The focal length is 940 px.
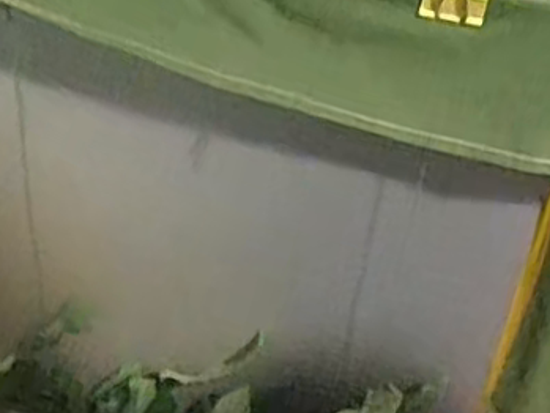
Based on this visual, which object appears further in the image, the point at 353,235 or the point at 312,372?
the point at 312,372

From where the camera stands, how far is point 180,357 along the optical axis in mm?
670

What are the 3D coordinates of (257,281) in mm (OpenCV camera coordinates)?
(-12, 49, 625)

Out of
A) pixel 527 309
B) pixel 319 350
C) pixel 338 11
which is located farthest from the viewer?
pixel 319 350

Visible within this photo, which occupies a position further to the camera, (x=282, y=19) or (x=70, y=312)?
(x=70, y=312)

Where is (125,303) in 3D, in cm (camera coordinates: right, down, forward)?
(-10.3, 6.7, 65.1)

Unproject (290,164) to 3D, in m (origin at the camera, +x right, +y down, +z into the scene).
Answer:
(0.009, -0.025, 0.560)

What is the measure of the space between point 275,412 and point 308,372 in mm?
40

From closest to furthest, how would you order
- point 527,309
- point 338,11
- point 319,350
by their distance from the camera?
point 338,11
point 527,309
point 319,350

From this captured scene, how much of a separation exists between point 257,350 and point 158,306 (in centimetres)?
7.5

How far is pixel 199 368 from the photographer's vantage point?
2.201 ft

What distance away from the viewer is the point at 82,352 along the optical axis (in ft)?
2.221

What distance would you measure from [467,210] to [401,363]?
13.6cm

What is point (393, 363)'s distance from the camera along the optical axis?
648mm

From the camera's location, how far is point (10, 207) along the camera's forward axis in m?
0.614

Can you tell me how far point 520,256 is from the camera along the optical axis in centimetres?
58.3

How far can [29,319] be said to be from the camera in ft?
2.184

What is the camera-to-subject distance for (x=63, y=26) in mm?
468

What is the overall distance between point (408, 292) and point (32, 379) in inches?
10.78

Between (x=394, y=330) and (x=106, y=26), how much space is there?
28.8 centimetres

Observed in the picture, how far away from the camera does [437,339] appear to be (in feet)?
2.076

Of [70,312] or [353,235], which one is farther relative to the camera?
[70,312]

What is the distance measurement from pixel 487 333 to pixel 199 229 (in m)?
0.199
